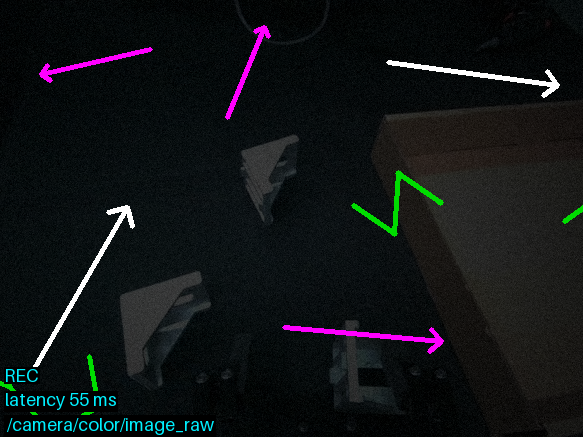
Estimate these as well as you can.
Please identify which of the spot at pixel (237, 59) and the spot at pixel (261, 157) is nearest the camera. the spot at pixel (261, 157)
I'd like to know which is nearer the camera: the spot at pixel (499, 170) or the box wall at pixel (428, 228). the box wall at pixel (428, 228)
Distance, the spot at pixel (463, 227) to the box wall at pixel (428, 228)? 5.5 centimeters
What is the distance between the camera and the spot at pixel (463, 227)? 25.2 centimeters
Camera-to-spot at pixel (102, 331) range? 19.4 centimeters
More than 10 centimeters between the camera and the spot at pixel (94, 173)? yes
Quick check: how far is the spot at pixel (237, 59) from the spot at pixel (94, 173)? 17.4 centimeters
